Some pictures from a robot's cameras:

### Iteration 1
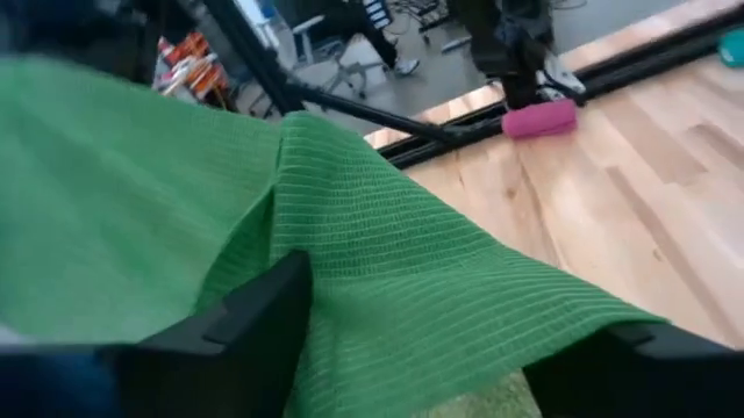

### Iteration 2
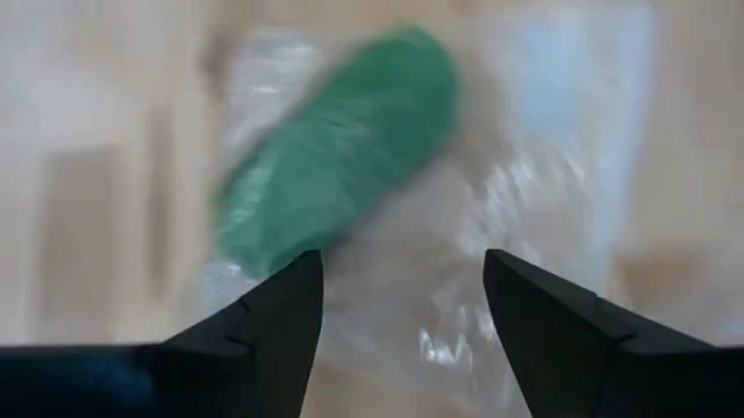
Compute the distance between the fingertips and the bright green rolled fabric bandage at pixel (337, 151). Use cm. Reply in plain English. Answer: The bright green rolled fabric bandage at pixel (337, 151) is 5.7 cm away.
